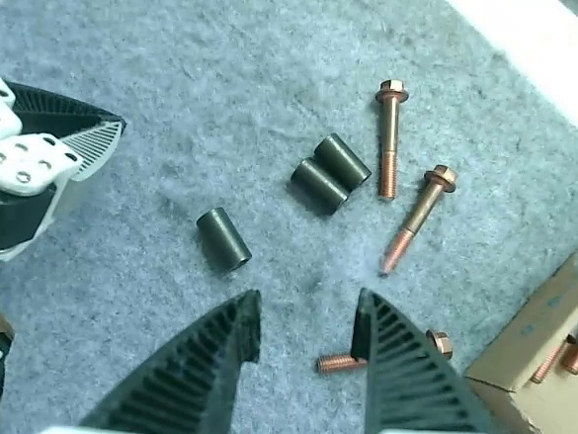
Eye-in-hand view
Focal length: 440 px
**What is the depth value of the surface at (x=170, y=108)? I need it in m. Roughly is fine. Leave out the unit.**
0.28

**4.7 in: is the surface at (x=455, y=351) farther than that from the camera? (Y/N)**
Y

